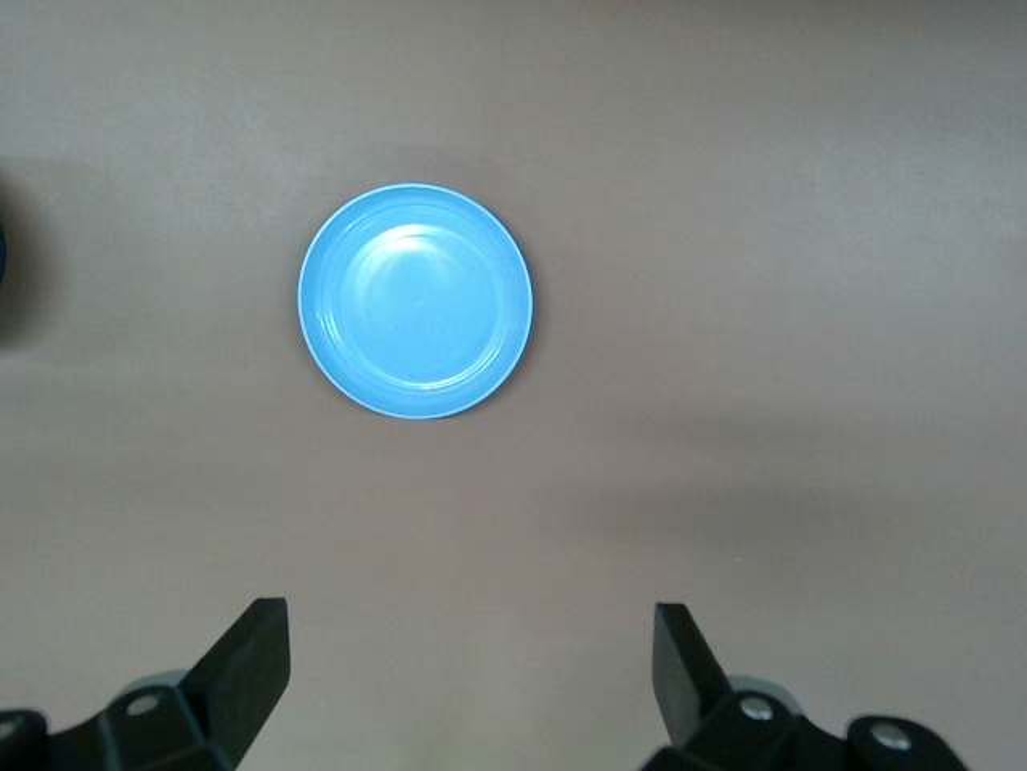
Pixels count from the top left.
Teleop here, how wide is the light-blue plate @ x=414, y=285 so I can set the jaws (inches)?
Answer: approximately 7.8 in
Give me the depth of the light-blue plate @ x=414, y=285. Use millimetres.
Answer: approximately 539 mm
